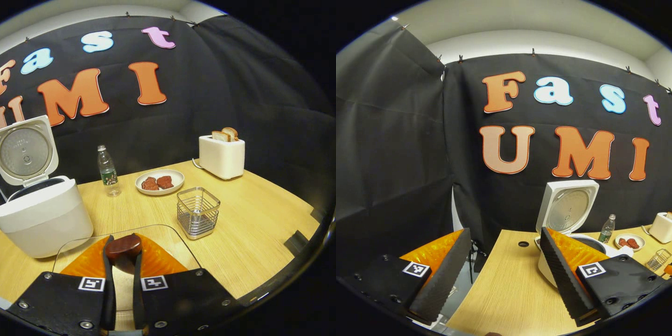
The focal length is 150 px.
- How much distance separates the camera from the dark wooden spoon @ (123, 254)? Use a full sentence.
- Relative to the camera, the dark wooden spoon @ (123, 254) sits at a depth of 86 millimeters.
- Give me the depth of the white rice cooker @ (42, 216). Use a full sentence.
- Along the camera's viewing axis, the white rice cooker @ (42, 216) is 196 millimeters out.
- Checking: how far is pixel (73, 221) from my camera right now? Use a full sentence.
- From the viewpoint of this photo, pixel (73, 221) is 256 millimeters away.
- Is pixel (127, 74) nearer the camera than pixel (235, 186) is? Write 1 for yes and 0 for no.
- 0
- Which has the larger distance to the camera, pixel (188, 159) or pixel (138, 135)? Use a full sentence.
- Of the two, pixel (188, 159) and pixel (138, 135), the farther is pixel (188, 159).
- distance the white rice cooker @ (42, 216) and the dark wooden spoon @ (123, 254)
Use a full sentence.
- A string stretched from the white rice cooker @ (42, 216) to the dark wooden spoon @ (123, 254) would measure 236 millimeters.
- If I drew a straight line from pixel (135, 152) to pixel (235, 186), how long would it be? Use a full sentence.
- The 3D distance between pixel (135, 152) and pixel (235, 186) comes to 553 millimeters.
